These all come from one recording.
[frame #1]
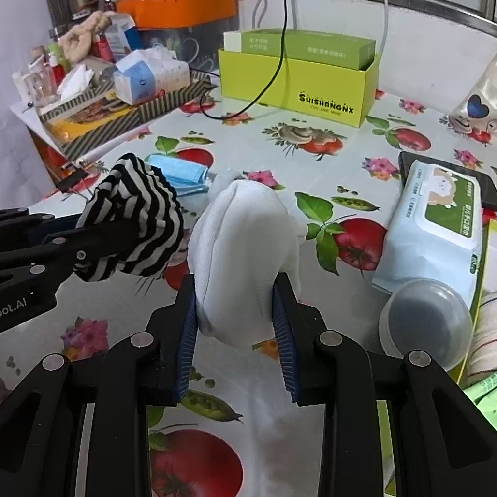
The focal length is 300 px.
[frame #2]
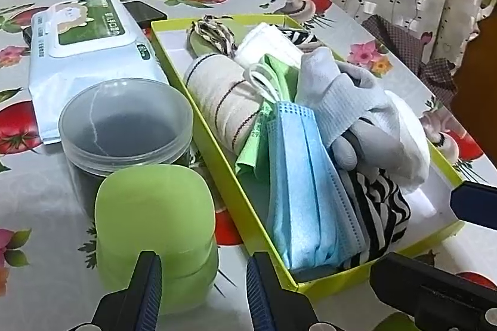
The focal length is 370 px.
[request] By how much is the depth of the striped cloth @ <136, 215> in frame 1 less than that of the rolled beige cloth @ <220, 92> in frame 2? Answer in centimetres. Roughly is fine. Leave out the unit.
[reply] 7
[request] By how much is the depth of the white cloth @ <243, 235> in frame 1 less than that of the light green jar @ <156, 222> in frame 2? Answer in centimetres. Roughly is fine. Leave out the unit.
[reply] 3
